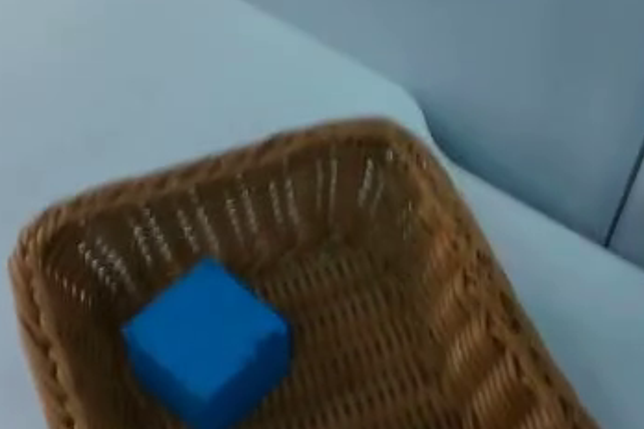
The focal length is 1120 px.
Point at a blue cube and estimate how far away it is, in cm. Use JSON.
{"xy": [210, 346], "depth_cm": 46.3}
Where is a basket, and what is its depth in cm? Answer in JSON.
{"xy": [341, 220], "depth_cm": 54.7}
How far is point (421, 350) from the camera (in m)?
0.52
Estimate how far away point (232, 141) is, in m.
0.60
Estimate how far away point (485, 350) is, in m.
0.48
